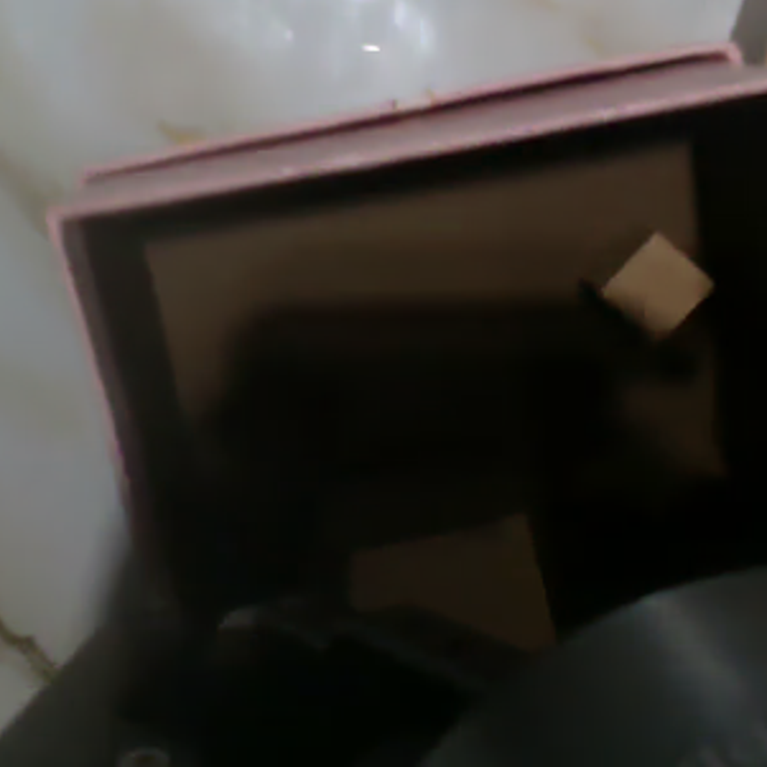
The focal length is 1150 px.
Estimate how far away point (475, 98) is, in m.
0.293
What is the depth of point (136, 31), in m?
0.289
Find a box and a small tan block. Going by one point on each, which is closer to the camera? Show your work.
Box: pixel (380, 383), depth ≈ 30.2 cm
Small tan block: pixel (658, 286), depth ≈ 27.3 cm
Compare the depths: 27.3 < 30.2
Closer: small tan block
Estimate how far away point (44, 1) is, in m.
0.287
